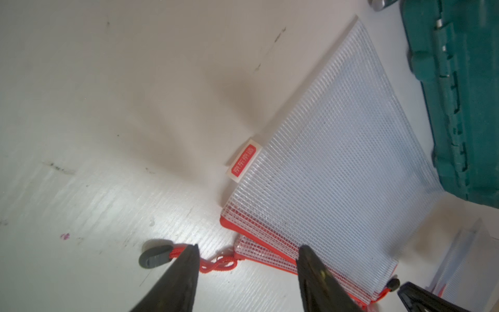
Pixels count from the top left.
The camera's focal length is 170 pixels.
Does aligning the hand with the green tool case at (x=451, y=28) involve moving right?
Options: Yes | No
Yes
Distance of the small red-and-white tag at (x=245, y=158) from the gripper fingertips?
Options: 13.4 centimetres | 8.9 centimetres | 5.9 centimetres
5.9 centimetres
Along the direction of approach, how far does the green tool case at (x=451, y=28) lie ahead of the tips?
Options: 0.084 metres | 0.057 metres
0.084 metres
